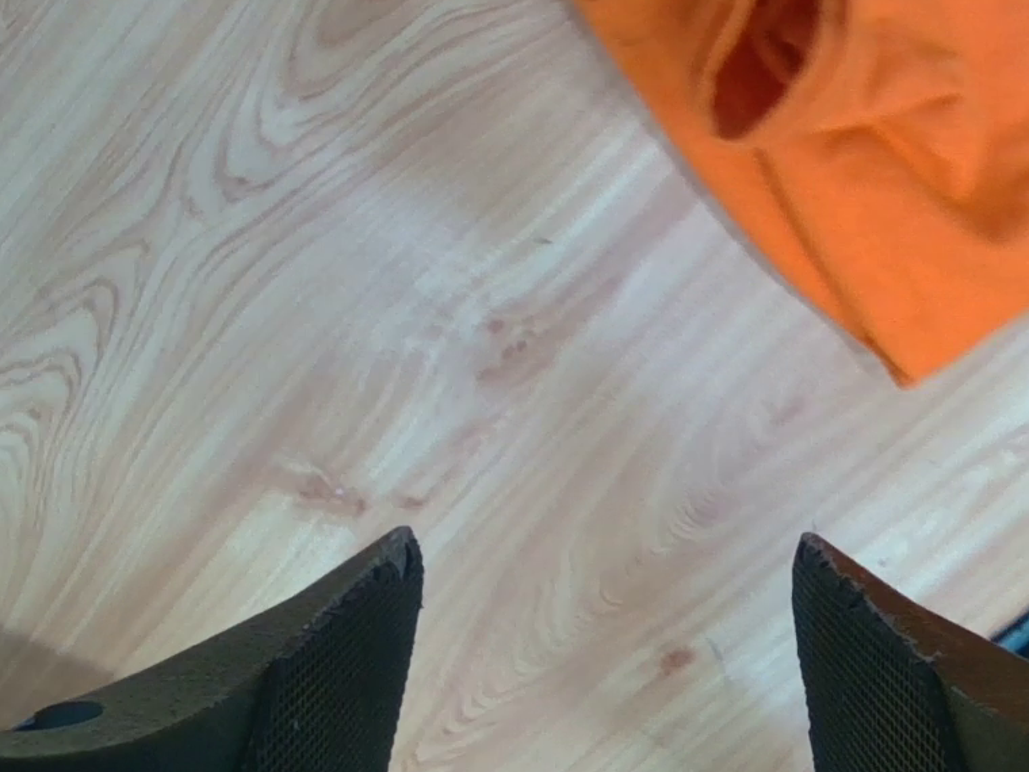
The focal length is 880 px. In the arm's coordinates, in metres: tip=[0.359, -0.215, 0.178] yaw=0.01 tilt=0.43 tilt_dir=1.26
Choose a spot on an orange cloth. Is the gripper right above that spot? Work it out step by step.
Orange cloth: pixel (941, 103)
Where the gripper would land: (539, 267)
Offset right in the image ≈ 0.130 m
Offset up in the image ≈ 0.054 m
Image right, in the arm's axes = (cos(yaw), sin(yaw)) = (cos(0.01), sin(0.01)) = (1.000, 0.010)
Image up, in the arm's axes = (-sin(yaw), cos(yaw)) = (-0.010, 1.000)
Move = offset right * image right + offset up * image up = 0.130 * (1.000, 0.010) + 0.054 * (-0.010, 1.000) = (0.129, 0.055) m
Target = tip + move = (0.359, -0.215) + (0.129, 0.055) = (0.488, -0.160) m
Distance to move = sqrt(0.129^2 + 0.055^2) = 0.140 m
Lined up (within 0.02 m)? 0.140 >= 0.02, so no
